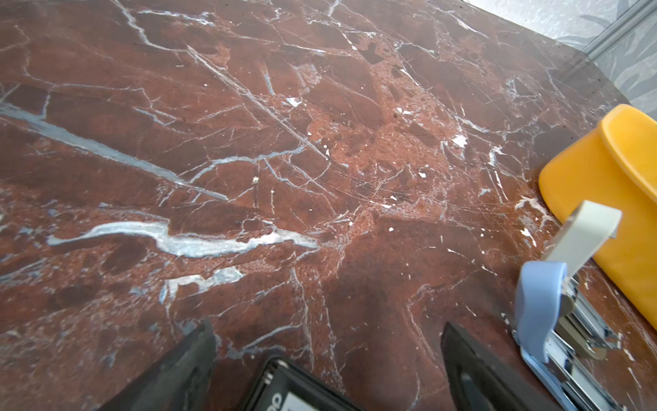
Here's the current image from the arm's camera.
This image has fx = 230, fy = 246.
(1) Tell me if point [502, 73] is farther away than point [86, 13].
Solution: Yes.
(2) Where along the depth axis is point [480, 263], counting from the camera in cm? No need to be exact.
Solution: 18
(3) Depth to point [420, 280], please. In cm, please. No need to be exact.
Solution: 15
